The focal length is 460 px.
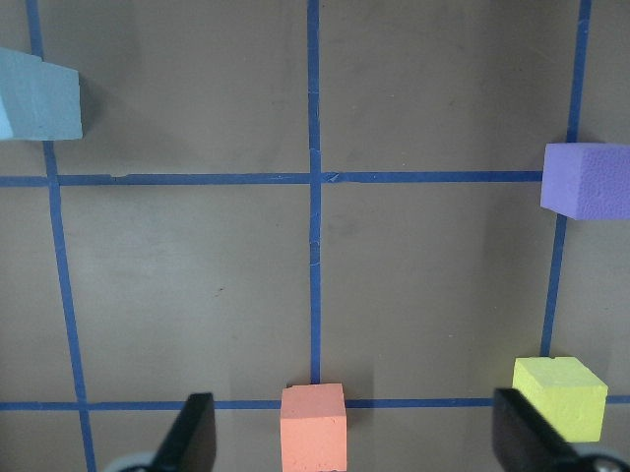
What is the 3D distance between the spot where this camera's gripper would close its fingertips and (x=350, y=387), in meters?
0.337

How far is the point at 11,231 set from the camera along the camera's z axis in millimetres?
439

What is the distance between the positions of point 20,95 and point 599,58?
47.9 cm

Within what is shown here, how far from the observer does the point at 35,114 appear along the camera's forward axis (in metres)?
0.353

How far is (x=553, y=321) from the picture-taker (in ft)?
1.527

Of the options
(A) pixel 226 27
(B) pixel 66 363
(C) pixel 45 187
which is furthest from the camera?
(B) pixel 66 363

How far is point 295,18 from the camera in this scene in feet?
1.302

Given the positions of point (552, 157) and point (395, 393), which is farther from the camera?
point (395, 393)

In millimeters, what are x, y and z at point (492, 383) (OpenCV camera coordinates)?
(185, 156, 481)

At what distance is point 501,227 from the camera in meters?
0.442

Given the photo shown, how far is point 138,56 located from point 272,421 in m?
0.383

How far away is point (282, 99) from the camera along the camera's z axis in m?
0.413

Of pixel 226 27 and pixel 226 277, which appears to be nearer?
pixel 226 27

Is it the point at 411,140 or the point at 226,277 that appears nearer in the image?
the point at 411,140

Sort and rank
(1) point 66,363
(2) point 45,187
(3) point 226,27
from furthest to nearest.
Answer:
(1) point 66,363, (2) point 45,187, (3) point 226,27

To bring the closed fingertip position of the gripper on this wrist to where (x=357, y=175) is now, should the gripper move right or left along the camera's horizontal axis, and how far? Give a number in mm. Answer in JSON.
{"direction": "right", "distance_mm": 26}

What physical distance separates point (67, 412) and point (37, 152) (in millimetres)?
273

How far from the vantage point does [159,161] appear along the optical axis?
425 mm

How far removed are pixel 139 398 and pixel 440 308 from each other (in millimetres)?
327

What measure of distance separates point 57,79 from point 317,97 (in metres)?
0.217

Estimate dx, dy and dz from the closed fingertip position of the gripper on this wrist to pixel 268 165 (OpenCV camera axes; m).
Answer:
(-0.057, -0.123, 0.266)

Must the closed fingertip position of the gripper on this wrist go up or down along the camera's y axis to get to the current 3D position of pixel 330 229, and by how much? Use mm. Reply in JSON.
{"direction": "up", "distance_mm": 64}

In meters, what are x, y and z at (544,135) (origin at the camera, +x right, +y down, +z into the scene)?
(0.210, -0.093, 0.422)

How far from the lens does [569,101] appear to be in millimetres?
415

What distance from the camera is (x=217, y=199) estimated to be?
433mm

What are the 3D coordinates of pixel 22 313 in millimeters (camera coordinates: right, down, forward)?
(-296, 78, 458)

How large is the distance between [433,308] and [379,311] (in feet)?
0.179
